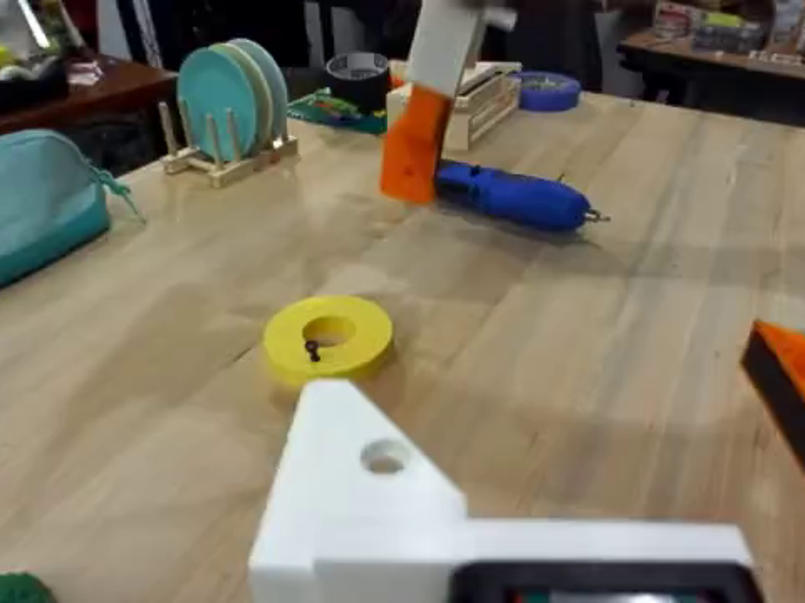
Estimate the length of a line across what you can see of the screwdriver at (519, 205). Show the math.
Actual size ≈ 4.4 cm
Edges: (516, 223), (526, 177)
Size in pixels = √((526 − 516)² + (223 − 177)²) = 47 px
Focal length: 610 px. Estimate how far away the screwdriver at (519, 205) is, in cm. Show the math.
Distance = focal length × actual size ÷ size in pixels = 610 × 4.4 ÷ 47 = 57.1 cm
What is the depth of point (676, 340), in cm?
45.7
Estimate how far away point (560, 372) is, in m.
0.425
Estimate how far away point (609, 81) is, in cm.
180.6
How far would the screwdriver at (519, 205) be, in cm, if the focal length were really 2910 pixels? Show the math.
Distance = focal length × actual size ÷ size in pixels = 2910 × 4.4 ÷ 47 = 272.4 cm
